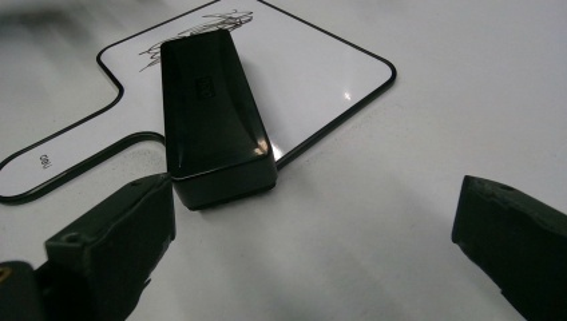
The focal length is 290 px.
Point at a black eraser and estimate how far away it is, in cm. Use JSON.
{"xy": [221, 163], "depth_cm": 12.9}
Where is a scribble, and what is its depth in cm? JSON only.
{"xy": [230, 20], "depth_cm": 26.7}
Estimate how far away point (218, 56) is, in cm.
18.0
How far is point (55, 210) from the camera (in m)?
0.160
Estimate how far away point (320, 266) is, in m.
0.130
